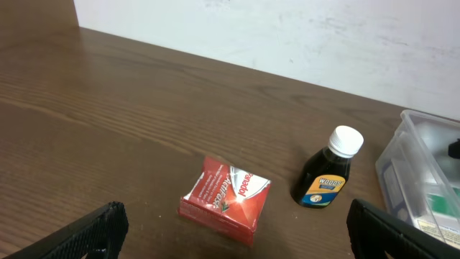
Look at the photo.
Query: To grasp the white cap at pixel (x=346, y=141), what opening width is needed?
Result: approx. 3.0 cm
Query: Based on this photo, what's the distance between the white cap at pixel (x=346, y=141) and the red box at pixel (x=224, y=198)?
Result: approx. 13.8 cm
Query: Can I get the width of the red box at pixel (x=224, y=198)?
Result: approx. 7.6 cm
